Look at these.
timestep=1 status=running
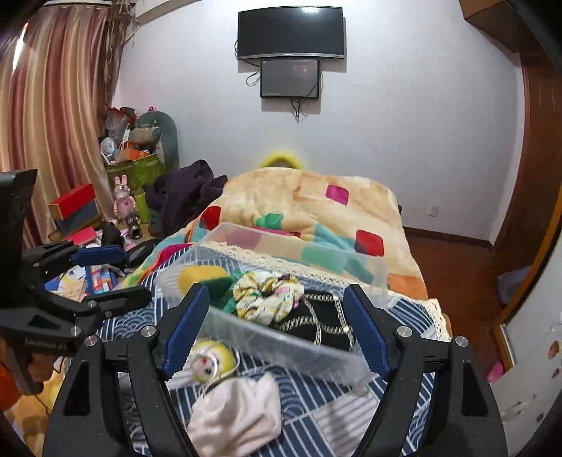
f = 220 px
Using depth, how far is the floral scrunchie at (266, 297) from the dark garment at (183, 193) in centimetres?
~64.3 cm
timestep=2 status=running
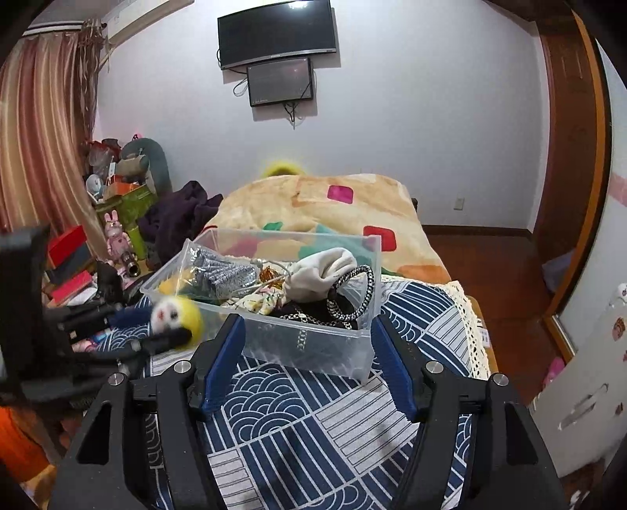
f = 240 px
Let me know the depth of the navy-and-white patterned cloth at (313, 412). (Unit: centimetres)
~18.4 cm
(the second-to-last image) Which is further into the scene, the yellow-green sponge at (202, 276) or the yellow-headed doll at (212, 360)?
the yellow-green sponge
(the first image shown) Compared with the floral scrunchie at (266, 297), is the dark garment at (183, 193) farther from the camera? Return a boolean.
true
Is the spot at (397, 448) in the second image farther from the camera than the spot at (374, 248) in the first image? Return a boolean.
false
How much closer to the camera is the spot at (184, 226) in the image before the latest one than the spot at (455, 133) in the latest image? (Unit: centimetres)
47.2 cm
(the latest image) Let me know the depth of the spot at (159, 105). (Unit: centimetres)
~128.1 cm
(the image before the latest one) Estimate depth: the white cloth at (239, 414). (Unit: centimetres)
~11.8 cm
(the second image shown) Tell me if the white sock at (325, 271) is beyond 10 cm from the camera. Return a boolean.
true
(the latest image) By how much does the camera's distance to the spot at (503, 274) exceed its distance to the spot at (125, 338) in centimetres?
~95.3 cm
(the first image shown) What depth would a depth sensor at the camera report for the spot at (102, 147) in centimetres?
~135.4 cm
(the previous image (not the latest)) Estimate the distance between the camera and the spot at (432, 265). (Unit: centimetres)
~127.5 cm
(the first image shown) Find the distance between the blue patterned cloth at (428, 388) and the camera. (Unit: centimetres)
~15.5 cm
